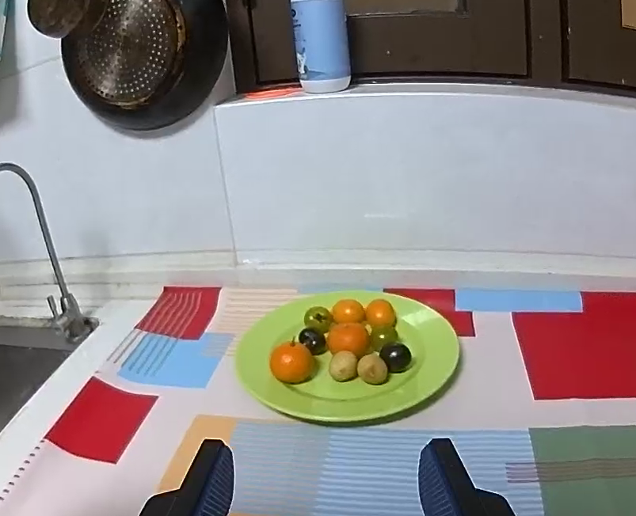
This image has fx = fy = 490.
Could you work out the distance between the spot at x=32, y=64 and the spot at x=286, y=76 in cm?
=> 35.8 cm
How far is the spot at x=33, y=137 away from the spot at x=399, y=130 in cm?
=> 50.4 cm
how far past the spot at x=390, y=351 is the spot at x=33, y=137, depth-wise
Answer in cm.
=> 16.1 cm
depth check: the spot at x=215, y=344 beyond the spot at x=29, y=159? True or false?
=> false
